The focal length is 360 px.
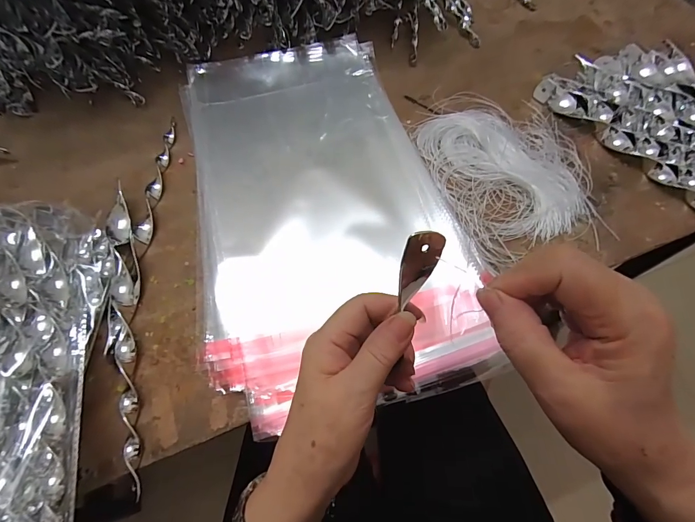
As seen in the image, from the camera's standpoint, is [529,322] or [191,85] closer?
[529,322]

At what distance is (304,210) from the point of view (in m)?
0.369

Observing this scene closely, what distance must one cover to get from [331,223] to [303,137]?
11.3cm

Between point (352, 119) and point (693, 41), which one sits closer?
point (352, 119)

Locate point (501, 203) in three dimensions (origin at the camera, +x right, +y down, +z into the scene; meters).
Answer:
(0.162, -0.061, 0.379)

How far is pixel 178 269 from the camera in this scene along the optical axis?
360 millimetres

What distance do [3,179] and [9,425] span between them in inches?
12.79

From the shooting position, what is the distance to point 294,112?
16.48 inches

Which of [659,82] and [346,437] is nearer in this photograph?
[346,437]

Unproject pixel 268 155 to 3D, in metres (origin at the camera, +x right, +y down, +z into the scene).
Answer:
(-0.087, -0.117, 0.396)

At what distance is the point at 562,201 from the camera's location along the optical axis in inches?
14.51

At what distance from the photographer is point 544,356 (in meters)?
0.162

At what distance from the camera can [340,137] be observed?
40.2 centimetres

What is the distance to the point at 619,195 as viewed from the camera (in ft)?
1.249

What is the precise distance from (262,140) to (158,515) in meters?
1.011

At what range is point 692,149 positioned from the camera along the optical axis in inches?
15.18

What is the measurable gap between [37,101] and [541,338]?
0.637 m

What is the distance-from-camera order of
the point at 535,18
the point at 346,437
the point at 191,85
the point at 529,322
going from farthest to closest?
1. the point at 535,18
2. the point at 191,85
3. the point at 346,437
4. the point at 529,322

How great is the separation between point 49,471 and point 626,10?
2.749 ft

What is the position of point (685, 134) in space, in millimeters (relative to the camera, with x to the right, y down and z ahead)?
(365, -137, 388)

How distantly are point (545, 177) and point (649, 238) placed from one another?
0.374 feet

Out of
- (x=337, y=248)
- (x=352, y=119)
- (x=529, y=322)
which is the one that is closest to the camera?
(x=529, y=322)

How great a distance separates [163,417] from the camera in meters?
0.295
